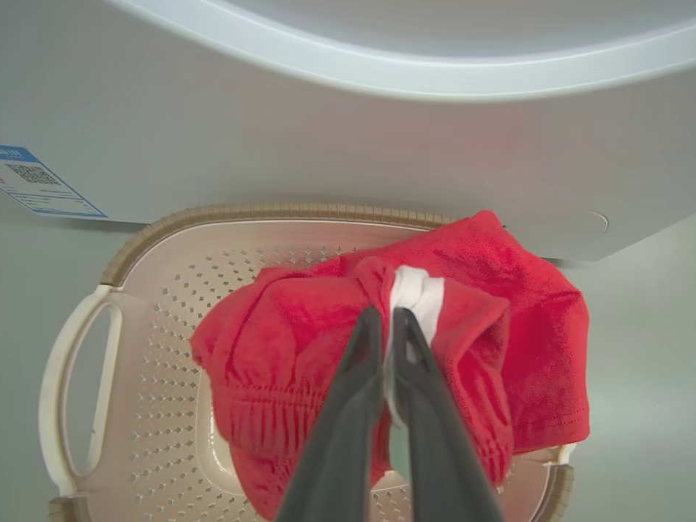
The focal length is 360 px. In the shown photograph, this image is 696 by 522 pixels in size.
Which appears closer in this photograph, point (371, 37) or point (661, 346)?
point (371, 37)

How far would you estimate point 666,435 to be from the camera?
0.35 metres

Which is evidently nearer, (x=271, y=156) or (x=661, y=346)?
(x=271, y=156)

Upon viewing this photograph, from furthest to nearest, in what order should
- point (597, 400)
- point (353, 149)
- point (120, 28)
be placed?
point (597, 400) → point (353, 149) → point (120, 28)

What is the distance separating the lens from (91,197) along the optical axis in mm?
257

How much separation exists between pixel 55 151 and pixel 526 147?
0.28m

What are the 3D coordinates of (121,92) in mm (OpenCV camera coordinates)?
(-105, -78, 177)

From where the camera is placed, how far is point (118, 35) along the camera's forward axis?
5.94 inches

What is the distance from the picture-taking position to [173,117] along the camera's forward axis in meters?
0.19

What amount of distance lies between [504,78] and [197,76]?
0.14 metres

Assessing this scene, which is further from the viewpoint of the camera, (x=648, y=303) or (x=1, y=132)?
(x=648, y=303)

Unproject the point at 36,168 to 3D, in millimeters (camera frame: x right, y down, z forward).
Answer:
(-186, -55, 227)

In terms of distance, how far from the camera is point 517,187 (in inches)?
10.21

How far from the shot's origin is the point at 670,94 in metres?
0.17

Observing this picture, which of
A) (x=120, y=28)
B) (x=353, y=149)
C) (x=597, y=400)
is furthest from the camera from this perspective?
(x=597, y=400)

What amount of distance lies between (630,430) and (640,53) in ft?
1.26

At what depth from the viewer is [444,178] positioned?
9.73 inches

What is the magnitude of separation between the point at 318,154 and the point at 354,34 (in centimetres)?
7.2

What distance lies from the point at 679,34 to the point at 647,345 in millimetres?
391

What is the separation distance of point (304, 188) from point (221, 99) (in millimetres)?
81

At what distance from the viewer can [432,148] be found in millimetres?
217

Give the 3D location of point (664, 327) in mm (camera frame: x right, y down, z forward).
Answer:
(407, 85, 411)

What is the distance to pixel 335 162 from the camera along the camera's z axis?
0.748ft
